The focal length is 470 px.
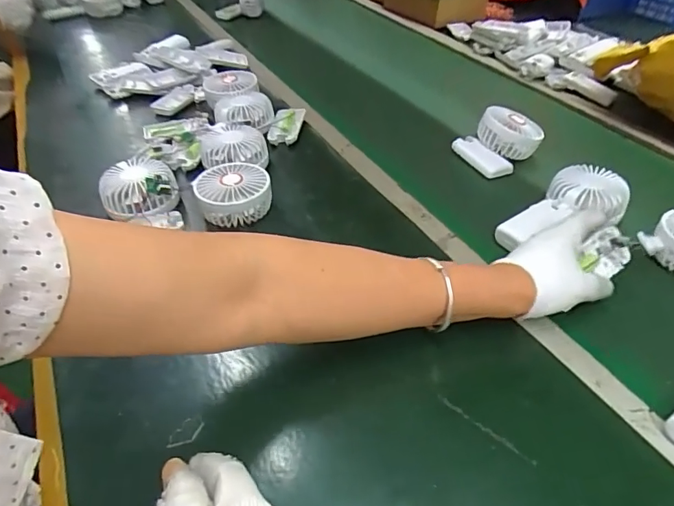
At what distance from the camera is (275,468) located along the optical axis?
336mm

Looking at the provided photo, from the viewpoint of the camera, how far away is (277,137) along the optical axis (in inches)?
26.76

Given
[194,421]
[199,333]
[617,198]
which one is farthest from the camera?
[617,198]

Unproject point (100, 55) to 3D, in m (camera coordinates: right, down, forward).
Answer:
(-0.523, -0.437, 1.041)

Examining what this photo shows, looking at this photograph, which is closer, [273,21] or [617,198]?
[617,198]

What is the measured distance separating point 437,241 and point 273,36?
30.06 inches

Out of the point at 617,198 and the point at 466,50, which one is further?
the point at 466,50

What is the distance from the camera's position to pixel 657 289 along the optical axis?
50.3cm

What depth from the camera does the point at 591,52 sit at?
0.88 m

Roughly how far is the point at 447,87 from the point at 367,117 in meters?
0.25

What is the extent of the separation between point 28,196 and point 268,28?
99.4 centimetres

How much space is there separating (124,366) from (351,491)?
221 mm

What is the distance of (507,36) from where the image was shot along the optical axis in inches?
37.33

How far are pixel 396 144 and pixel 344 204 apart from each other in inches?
13.38

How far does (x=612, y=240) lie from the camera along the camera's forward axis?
468mm

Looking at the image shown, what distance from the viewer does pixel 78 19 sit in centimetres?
107.6

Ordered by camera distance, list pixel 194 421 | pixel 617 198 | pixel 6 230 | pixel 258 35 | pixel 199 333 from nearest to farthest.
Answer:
pixel 6 230, pixel 199 333, pixel 194 421, pixel 617 198, pixel 258 35

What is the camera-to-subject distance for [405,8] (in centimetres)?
116.5

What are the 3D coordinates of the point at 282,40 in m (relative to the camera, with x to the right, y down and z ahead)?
(-0.123, -0.475, 1.052)

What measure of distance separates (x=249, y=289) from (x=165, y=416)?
0.462 feet

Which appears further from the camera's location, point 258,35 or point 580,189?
point 258,35

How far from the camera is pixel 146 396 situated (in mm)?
389

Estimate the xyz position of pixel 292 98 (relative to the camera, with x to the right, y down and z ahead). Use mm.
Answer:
(-75, -262, 796)
